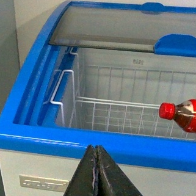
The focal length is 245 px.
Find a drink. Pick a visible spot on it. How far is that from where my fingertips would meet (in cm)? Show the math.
Where the fingertips would meet: pixel (93, 153), depth ~ 10.2 cm
Drink: pixel (189, 116), depth ~ 38.4 cm
Ahead = object depth - fingertip depth = 38.4 - 10.2 = 28.2 cm
Right of the fingertips ~ 17.7 cm
Down from the fingertips ~ 0.0 cm
Distance = sqrt(ahead**2 + right**2 + down**2) = sqrt(28.2**2 + 17.7**2 + 0.0**2) = 33.3 cm
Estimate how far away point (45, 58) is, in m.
0.448
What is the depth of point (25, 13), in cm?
82.3
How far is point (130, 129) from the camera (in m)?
0.713
